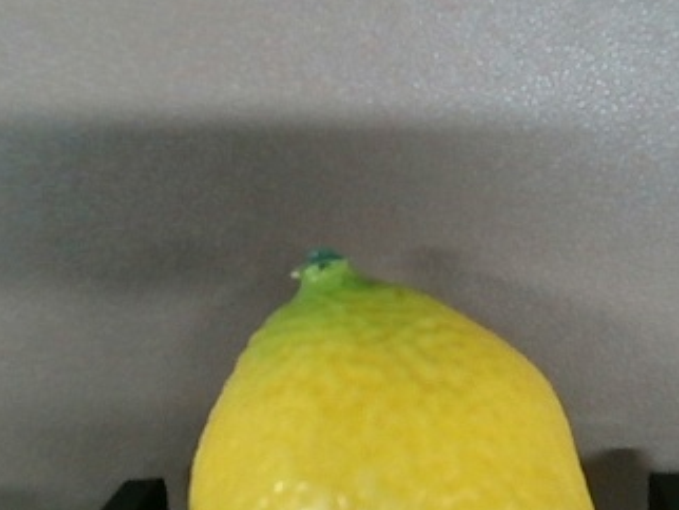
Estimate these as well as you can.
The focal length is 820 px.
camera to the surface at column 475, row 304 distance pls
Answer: 15.2 cm
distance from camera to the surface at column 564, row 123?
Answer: 14.5 cm
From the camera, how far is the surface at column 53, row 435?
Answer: 16.6 cm
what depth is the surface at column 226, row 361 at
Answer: 16.0 cm
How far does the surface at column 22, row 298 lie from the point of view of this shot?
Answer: 16.3 cm
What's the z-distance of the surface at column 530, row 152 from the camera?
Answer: 14.7 cm
